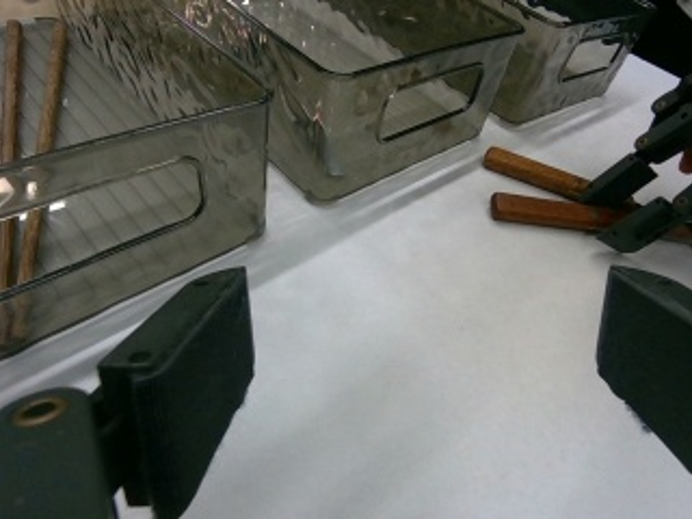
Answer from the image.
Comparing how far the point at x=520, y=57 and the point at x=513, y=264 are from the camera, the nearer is the point at x=513, y=264.
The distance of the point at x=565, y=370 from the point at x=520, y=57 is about 0.22 metres.
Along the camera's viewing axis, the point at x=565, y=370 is 0.20 metres out.
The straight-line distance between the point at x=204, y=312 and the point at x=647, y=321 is 0.08 metres.
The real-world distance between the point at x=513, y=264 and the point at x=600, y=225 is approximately 0.07 metres.
